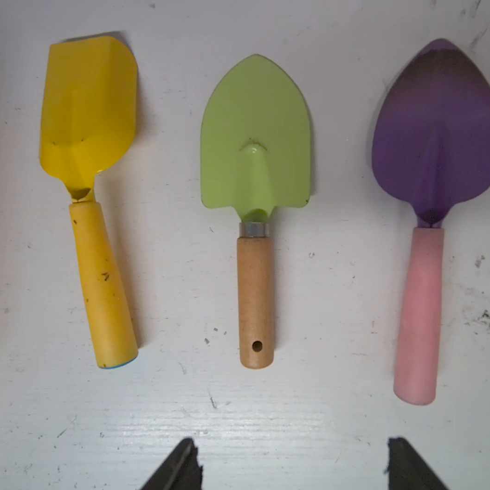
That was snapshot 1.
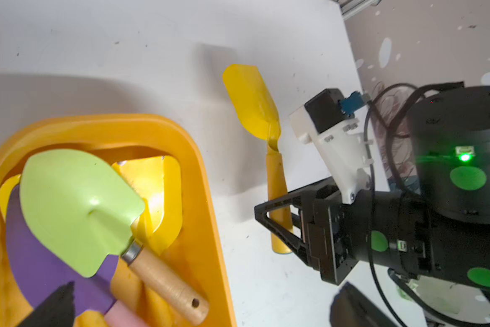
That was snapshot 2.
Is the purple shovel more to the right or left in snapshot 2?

left

